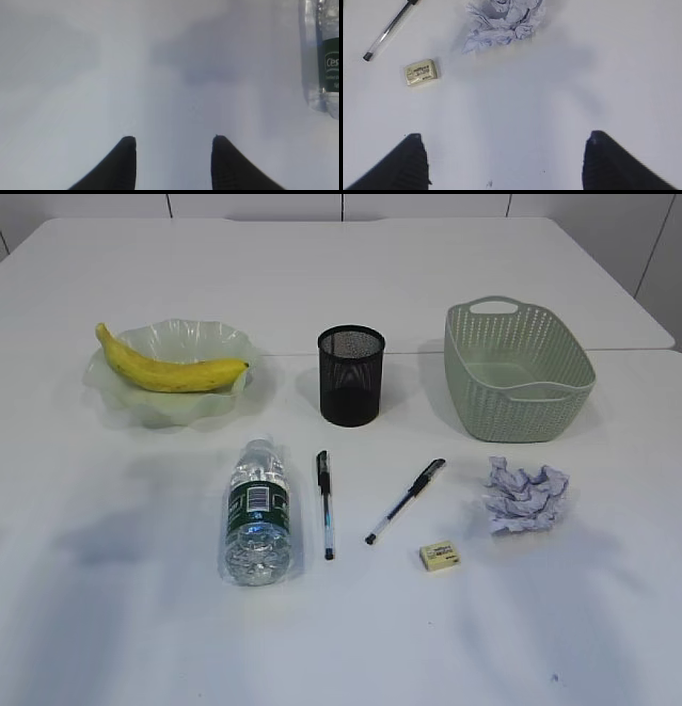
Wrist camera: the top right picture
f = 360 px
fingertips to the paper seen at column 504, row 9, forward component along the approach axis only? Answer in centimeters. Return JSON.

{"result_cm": 26.2}

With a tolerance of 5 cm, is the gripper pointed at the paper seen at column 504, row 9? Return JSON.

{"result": true}

